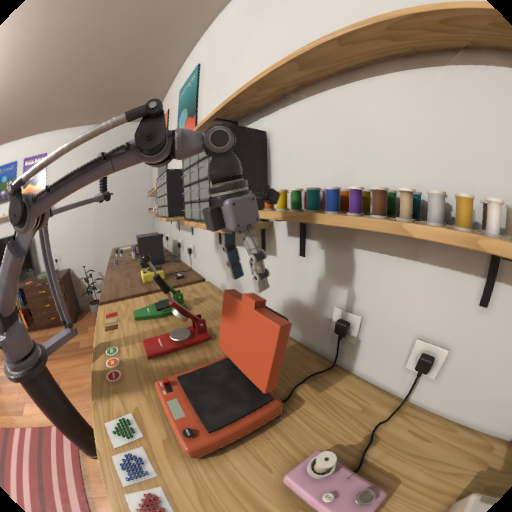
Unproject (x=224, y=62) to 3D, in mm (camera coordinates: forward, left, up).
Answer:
(701, 156, 956)

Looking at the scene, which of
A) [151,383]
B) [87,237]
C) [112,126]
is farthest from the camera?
[87,237]

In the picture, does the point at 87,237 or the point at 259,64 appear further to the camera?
the point at 87,237

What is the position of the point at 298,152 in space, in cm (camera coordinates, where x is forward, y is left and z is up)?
(51.3, -11.6, 28.3)

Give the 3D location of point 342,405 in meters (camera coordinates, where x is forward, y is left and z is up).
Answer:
(0.371, -0.204, -0.352)

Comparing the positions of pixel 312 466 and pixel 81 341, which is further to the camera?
pixel 81 341

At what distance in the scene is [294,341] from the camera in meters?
0.641

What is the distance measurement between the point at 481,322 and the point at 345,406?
349 millimetres

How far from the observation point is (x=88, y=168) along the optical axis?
224 millimetres

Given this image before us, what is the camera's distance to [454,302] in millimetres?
256

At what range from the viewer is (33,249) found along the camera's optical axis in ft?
5.284

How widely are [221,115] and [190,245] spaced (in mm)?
917

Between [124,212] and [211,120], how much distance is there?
2.335 metres

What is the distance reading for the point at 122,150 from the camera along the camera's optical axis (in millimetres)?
232

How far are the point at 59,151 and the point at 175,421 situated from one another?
0.510 metres

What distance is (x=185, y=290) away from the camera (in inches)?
41.97

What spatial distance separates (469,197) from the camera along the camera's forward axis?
161mm

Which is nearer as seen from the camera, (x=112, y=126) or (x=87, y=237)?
(x=112, y=126)

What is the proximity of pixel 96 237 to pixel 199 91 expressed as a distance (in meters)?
2.293

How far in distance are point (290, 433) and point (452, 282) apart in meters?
0.437

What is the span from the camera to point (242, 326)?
1.306ft

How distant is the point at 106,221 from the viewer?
2.241 meters

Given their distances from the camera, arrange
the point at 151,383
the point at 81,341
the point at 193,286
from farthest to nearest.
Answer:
the point at 81,341, the point at 193,286, the point at 151,383
